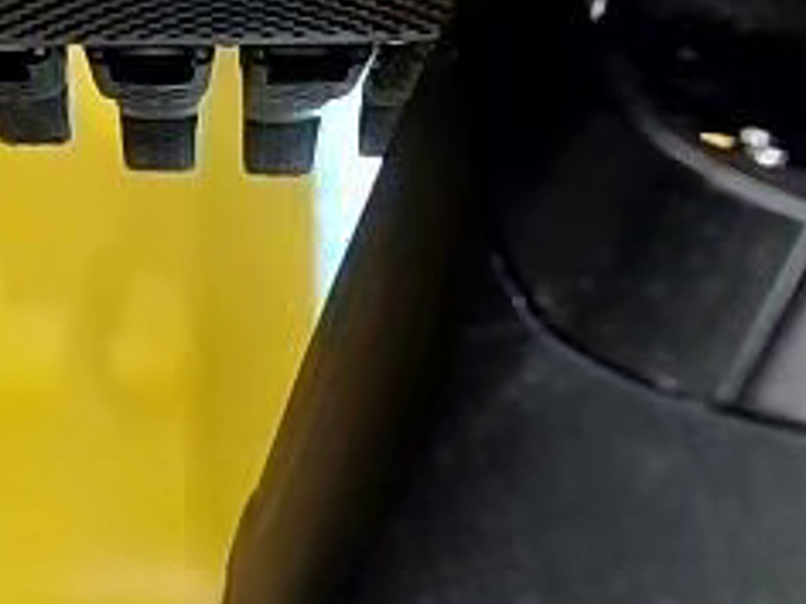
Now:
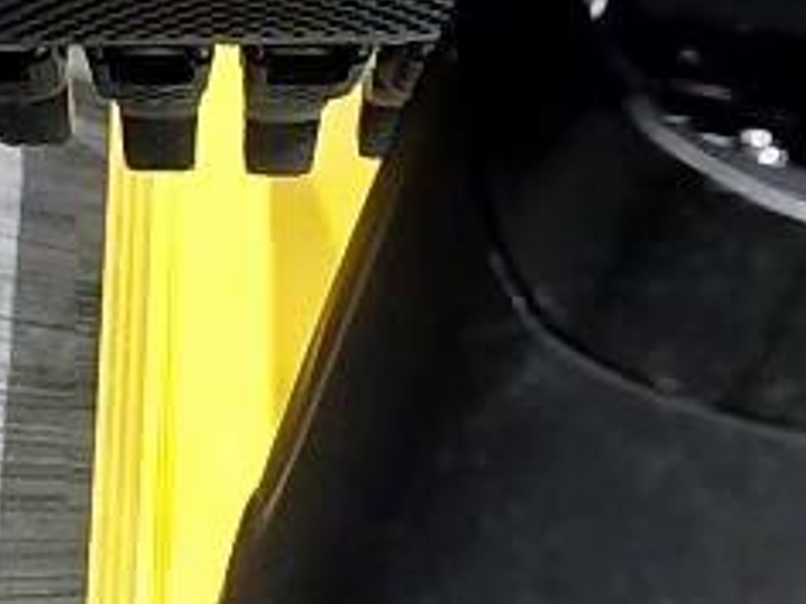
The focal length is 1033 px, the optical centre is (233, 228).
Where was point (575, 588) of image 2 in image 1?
on the gripper
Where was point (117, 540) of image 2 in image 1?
out of view
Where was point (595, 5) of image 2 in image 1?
on the gripper
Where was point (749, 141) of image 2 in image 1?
on the gripper
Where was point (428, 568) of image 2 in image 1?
on the gripper
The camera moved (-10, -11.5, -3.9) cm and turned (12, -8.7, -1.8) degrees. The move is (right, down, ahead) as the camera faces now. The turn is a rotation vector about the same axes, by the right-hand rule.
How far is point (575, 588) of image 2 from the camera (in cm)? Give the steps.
Same point in image 1: it moves with the camera, so can't triangulate
Depth by eye ≈ 6.9 cm
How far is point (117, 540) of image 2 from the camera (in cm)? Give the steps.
Same point in image 1: out of view, so can't triangulate
Depth by eye ≈ 54.9 cm
